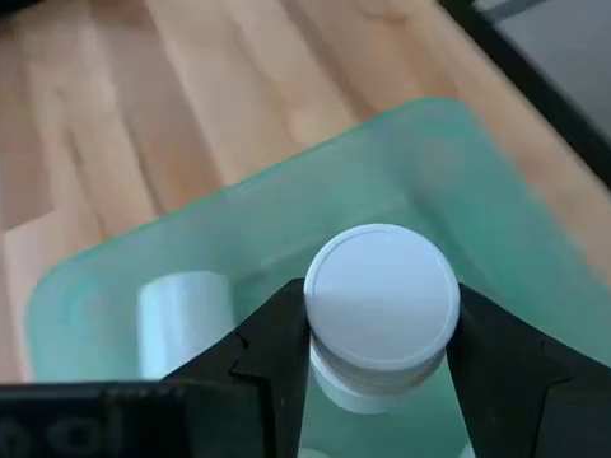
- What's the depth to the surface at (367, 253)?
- 3.7 inches
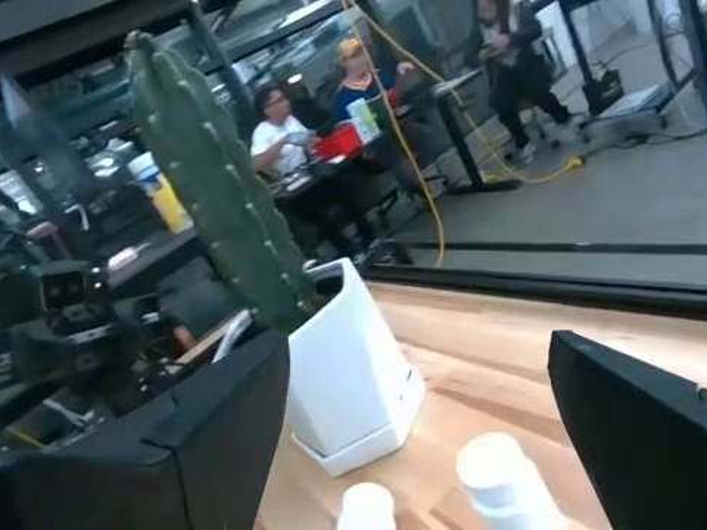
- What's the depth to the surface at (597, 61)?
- 121.2 inches
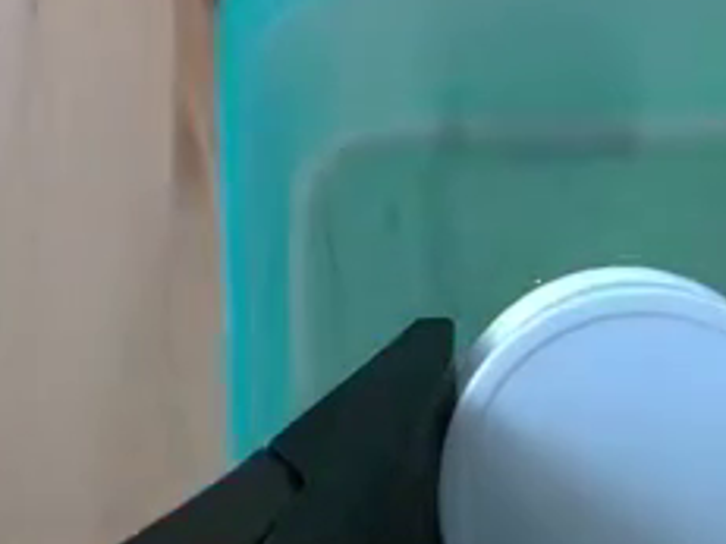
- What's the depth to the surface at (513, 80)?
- 7.6 inches
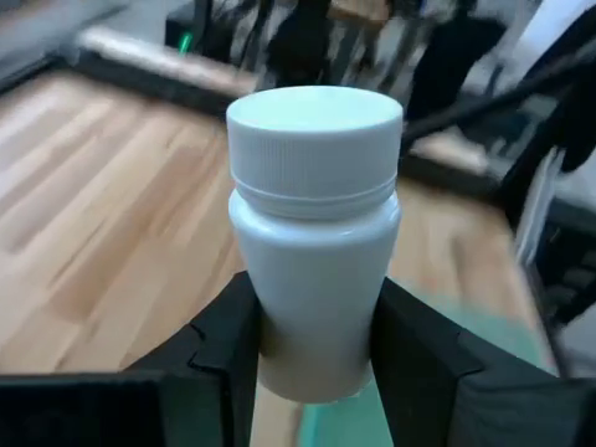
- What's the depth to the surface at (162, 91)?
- 24.2 inches
